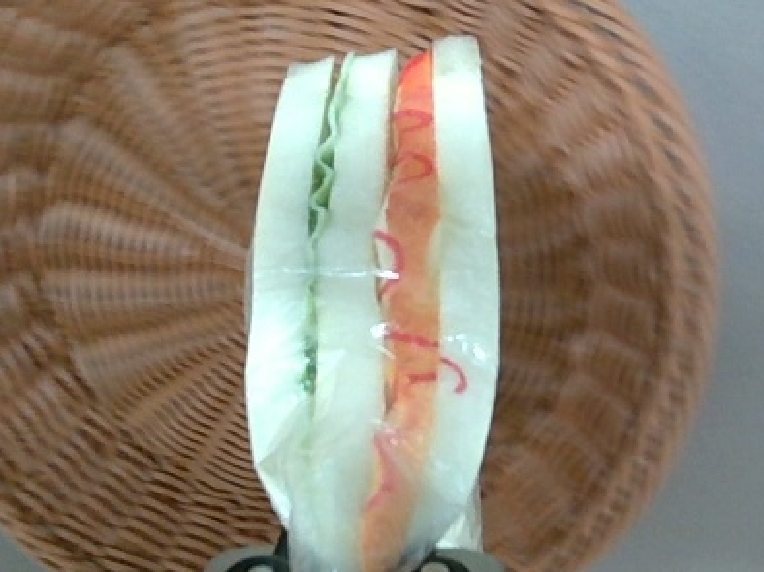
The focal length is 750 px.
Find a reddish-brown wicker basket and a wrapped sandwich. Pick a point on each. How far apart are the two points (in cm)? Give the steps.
Reddish-brown wicker basket: at (55, 187), depth ≈ 29.6 cm
Wrapped sandwich: at (375, 322), depth ≈ 13.7 cm
Gap across the image ≈ 14.4 cm
Depth gap = 29.6 − 13.7 = 15.9 cm
Straight-line distance = √(gap across the image² + depth gap²) = √(14.4² + 15.9²) = 21.5 cm
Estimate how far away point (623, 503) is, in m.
0.262
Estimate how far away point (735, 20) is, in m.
0.274
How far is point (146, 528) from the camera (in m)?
0.309
